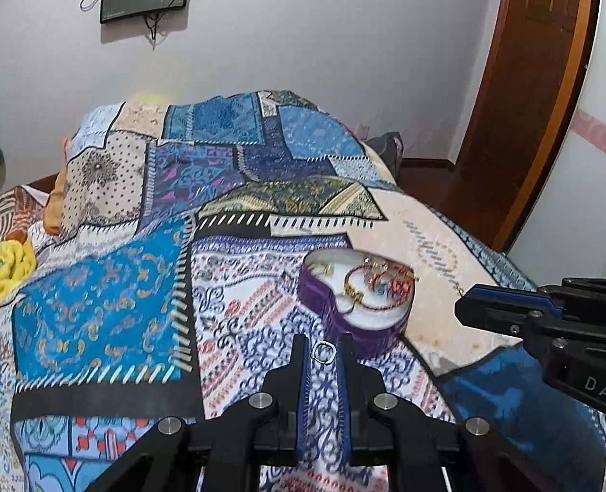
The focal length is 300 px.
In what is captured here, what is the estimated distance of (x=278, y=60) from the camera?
1265 mm

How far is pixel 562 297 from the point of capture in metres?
0.114

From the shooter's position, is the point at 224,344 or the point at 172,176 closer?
the point at 224,344

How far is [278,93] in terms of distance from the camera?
0.764m

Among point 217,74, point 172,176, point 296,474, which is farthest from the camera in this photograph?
point 217,74

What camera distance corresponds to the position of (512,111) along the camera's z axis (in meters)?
1.391

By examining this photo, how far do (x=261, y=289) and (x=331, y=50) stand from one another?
1511 millimetres

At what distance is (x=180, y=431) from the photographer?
61 mm

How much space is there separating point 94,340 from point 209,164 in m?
0.429

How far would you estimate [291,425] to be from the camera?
0.226 ft

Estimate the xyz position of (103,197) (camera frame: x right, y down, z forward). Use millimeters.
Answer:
(-369, -96, 455)

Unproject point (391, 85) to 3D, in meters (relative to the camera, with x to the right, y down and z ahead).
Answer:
(0.510, -0.975, 1.543)

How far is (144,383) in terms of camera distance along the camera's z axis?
16.6cm

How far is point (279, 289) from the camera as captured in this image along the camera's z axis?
25.3 cm

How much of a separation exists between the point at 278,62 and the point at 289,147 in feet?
2.957

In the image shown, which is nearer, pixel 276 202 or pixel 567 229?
pixel 276 202

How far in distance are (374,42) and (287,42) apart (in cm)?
49.1
